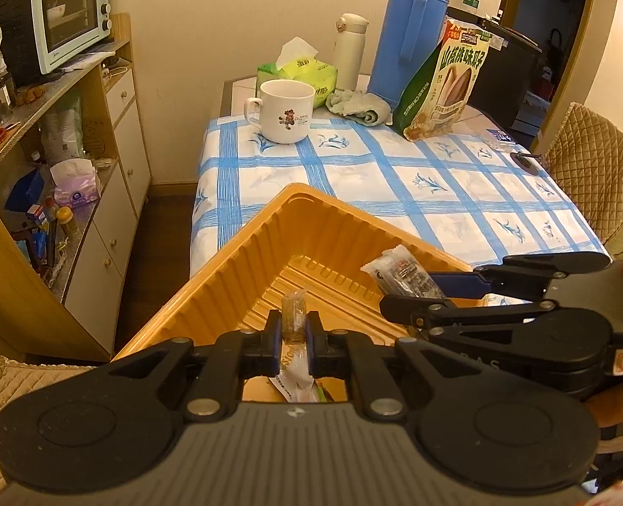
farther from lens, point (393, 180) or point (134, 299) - point (134, 299)
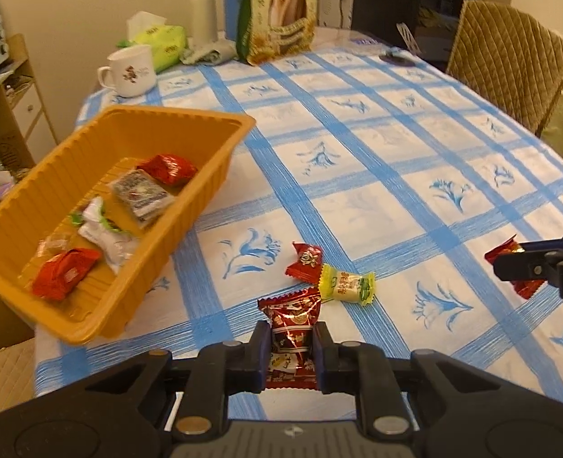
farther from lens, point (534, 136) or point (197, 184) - point (534, 136)
